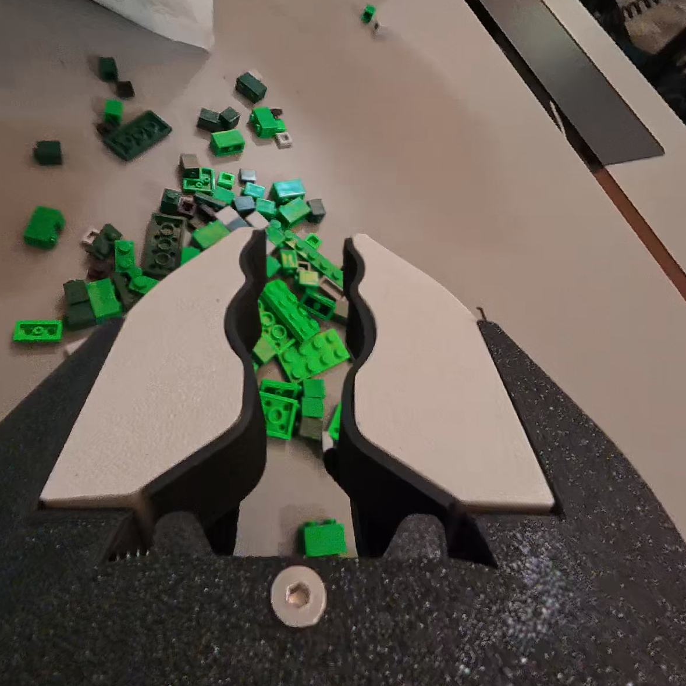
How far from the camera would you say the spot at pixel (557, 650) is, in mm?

53mm.

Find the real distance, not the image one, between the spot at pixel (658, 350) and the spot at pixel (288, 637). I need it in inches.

13.0in.

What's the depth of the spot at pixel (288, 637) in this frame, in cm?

5.1cm.

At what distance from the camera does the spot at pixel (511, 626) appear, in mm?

54mm.

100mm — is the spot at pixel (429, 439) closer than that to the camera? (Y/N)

Y.

